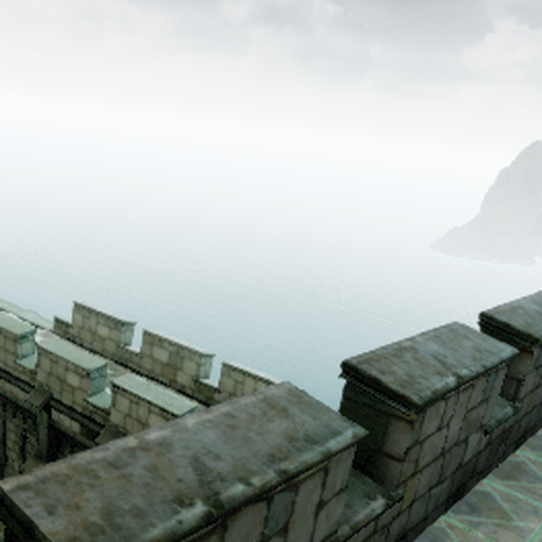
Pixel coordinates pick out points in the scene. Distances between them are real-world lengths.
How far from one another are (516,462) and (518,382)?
44.5 inches

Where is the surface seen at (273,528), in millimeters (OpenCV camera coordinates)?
(4, 1479, 3643)

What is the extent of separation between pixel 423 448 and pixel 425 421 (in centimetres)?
28

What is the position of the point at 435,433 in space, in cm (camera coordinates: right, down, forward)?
(133, 141, 572)

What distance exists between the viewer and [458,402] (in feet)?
19.6

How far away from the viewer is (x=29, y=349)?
1769 cm

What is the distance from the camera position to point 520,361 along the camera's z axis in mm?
7891

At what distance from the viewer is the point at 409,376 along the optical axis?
5.44m

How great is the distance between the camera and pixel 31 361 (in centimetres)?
1745

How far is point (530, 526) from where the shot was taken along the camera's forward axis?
6.83 m

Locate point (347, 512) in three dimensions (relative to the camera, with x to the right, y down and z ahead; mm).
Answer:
(538, 1796, 4818)

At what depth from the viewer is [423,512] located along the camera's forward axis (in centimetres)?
610

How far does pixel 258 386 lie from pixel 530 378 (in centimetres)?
976

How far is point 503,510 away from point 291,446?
420 cm

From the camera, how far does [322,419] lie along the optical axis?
426 centimetres

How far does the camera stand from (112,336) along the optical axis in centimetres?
2009

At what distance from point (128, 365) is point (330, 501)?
16321mm

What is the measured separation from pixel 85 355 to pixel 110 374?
282cm
